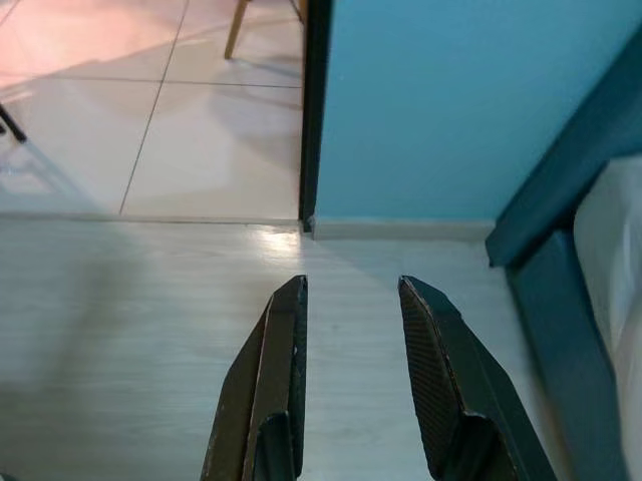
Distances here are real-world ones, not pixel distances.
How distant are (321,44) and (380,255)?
49.6cm

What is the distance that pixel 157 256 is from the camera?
915 mm

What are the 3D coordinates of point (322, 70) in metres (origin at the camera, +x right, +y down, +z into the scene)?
(-0.003, -0.244, 0.607)

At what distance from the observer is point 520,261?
868 millimetres

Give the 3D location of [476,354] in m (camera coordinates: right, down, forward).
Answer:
(0.029, 0.023, 0.077)

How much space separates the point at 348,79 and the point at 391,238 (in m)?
0.43

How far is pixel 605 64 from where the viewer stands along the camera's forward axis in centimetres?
58.6

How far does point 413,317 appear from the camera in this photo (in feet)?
0.31

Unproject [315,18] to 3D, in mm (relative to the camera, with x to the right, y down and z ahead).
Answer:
(-12, -290, 544)

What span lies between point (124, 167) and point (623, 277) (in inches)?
42.63

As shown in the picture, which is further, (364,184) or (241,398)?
(364,184)

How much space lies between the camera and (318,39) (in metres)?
0.57

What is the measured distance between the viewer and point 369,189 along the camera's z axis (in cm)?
82.2

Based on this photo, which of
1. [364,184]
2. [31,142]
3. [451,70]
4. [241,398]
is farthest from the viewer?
[31,142]

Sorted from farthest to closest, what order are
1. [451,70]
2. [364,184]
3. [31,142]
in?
[31,142]
[364,184]
[451,70]

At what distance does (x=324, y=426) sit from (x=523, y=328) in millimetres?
459

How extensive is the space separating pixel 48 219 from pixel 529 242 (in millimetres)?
1073

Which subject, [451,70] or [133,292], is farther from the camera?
[133,292]

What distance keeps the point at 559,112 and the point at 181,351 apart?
82.3 cm

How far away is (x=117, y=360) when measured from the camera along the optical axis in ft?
2.69

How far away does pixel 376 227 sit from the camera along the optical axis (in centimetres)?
91.7

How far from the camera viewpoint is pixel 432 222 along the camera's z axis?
907mm

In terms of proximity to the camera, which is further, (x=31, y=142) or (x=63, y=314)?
(x=31, y=142)
